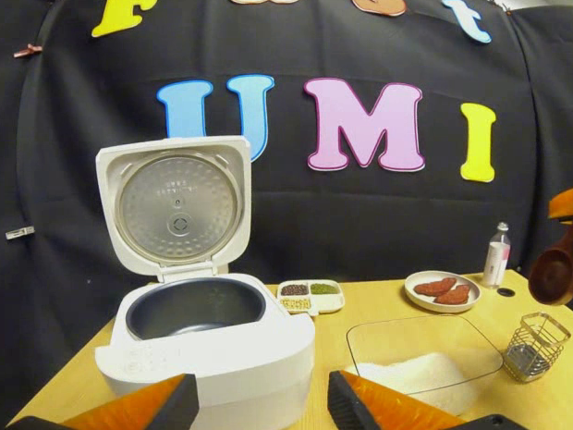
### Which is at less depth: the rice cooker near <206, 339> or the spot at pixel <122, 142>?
The rice cooker near <206, 339>

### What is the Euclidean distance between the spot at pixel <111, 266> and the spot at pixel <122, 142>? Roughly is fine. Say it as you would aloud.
Forty-four centimetres

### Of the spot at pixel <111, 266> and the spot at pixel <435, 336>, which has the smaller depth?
The spot at pixel <435, 336>

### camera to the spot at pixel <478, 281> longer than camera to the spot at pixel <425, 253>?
No

